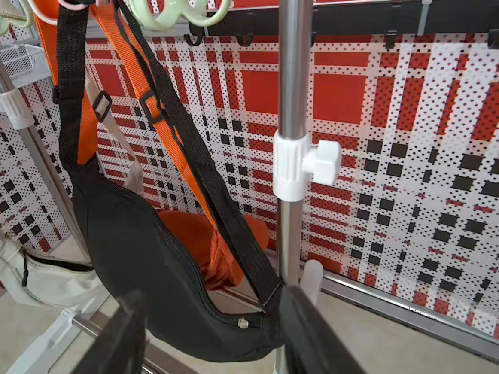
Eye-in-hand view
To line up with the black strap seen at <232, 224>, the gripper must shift right.
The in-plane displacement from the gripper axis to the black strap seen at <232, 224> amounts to 2cm to the right and 9cm down.
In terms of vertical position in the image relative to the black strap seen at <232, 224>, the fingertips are further down.
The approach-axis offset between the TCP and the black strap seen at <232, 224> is 14cm.
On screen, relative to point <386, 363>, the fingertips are higher.
